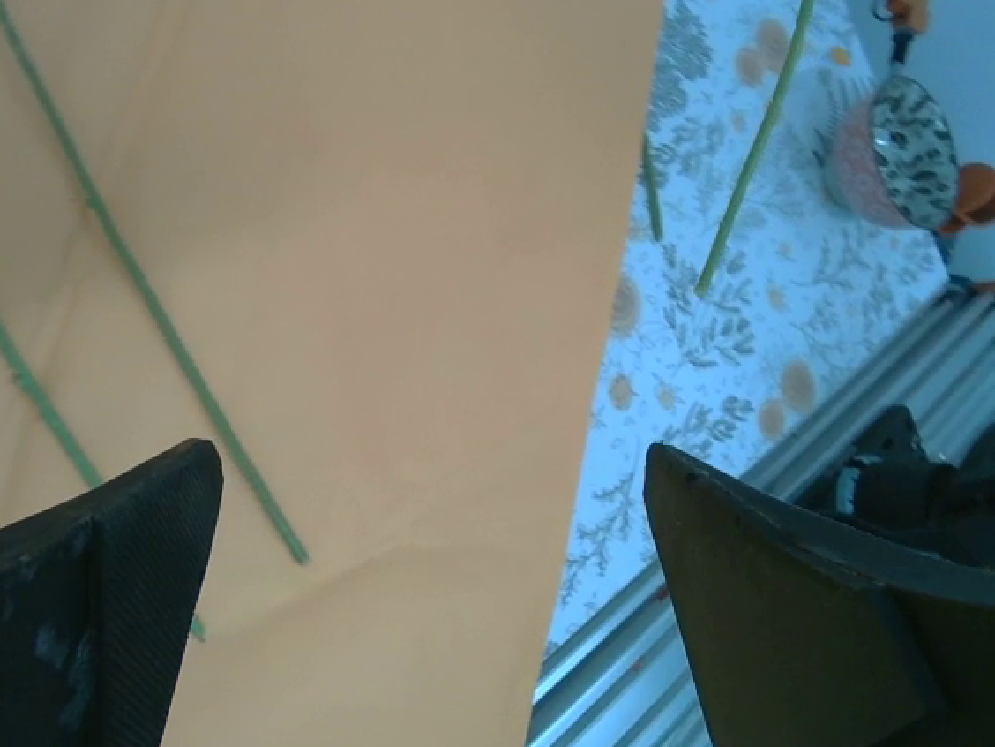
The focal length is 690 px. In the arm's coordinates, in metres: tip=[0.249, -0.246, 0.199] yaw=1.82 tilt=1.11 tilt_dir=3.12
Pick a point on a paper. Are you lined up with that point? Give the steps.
Paper: at (362, 150)
Spot straight below the gripper: (238, 472)
Offset right in the image: about 0.053 m
Offset up in the image: about 0.165 m
Image right, in the arm's axes = (cos(yaw), sin(yaw)) = (cos(1.82), sin(1.82)) = (-0.247, 0.969)
Image up, in the arm's axes = (-sin(yaw), cos(yaw)) = (-0.969, -0.247)
Move = offset right * image right + offset up * image up = 0.053 * (-0.247, 0.969) + 0.165 * (-0.969, -0.247) = (-0.173, 0.011) m
New position = tip + move = (0.249, -0.246) + (-0.173, 0.011) = (0.076, -0.235) m
Distance to move = sqrt((-0.173)^2 + 0.011^2) = 0.173 m
Lined up (within 0.02 m)? 0.173 >= 0.02, so no
